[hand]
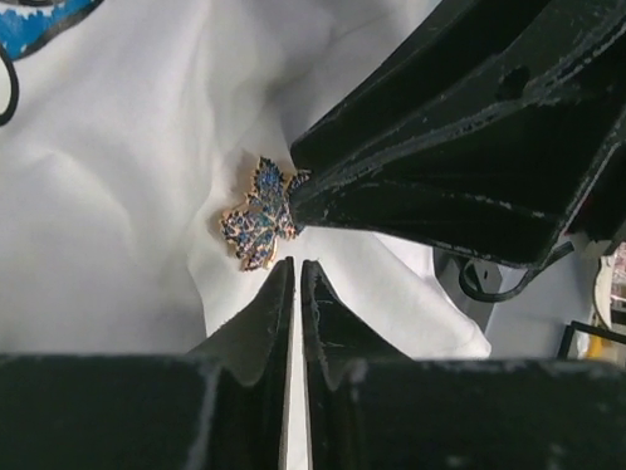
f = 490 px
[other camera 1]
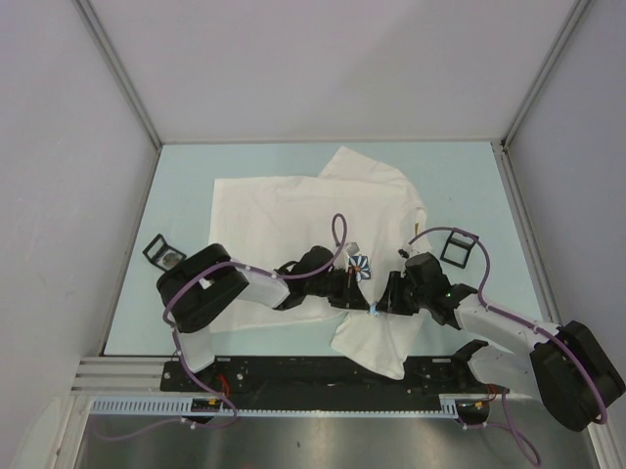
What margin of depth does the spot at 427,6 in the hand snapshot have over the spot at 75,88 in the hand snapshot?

About 0.135 m

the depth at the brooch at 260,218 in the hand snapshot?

About 0.171 m

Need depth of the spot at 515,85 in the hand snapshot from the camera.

About 0.119 m

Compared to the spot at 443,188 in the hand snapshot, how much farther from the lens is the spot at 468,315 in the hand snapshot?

About 0.181 m

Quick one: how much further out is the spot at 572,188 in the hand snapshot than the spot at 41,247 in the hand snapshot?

About 0.027 m

